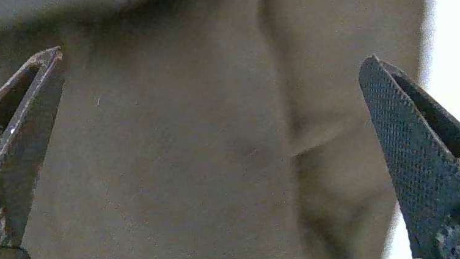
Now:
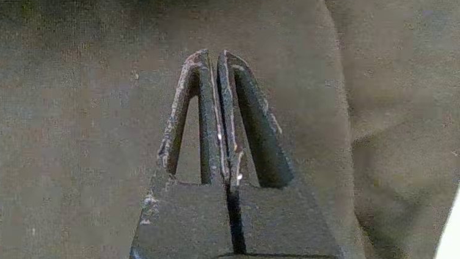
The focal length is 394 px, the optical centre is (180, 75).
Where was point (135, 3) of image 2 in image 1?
[94, 35]
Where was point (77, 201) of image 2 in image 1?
[47, 212]
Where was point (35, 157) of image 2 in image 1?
hidden
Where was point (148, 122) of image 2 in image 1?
[108, 139]
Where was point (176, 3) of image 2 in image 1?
[130, 34]
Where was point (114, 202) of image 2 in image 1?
[79, 212]
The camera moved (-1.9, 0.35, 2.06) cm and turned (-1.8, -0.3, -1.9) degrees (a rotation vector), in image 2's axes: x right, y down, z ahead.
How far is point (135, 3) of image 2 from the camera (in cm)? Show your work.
Same point in image 1: (94, 35)
Lens distortion: small
Without the rotation = (94, 35) rotated by (1.8, 0.3, 1.9) degrees = (97, 20)
Disparity in x = 97 - 135 = -38 px
Pixels from centre = 97 - 180 = -83 px
Depth = (focal length * move right - pixels from centre * move ahead) / disparity = (394 * (-1.9) - (-83) * 2.06) / (-38) = (-748.6 - (-170.98)) / (-38) = -577.62 / (-38) = 15.2 cm
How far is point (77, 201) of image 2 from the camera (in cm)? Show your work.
Same point in image 1: (47, 212)
Lens distortion: small
Without the rotation = (47, 212) rotated by (1.8, 0.3, 1.9) degrees = (46, 194)
Disparity in x = 46 - 77 = -31 px
Pixels from centre = 46 - 180 = -134 px
Depth = (focal length * move right - pixels from centre * move ahead) / disparity = (394 * (-1.9) - (-134) * 2.06) / (-31) = (-748.6 - (-276.04)) / (-31) = -472.56 / (-31) = 15.2 cm
